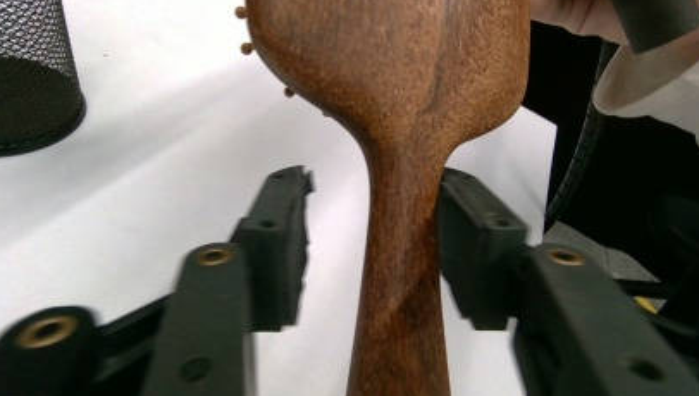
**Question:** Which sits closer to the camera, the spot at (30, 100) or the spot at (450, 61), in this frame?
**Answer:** spot at (450, 61)

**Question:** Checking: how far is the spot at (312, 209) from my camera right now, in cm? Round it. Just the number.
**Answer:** 24

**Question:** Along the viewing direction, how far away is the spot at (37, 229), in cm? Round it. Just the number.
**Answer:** 18

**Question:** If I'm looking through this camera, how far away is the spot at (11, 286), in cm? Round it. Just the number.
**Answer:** 16

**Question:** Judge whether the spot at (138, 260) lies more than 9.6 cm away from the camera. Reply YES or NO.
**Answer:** YES

